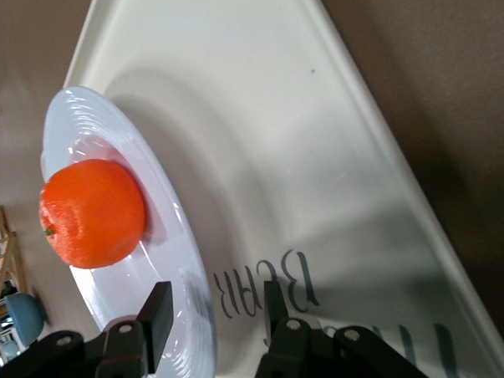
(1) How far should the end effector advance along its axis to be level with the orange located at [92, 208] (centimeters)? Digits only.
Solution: 3.7
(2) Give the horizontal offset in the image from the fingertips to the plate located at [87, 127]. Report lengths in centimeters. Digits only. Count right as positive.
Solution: -8.6
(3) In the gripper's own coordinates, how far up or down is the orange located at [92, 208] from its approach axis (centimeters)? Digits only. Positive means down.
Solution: -3.8
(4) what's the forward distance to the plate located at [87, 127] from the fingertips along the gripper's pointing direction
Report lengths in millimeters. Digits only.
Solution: 54
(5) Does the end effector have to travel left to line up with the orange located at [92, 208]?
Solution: Yes.
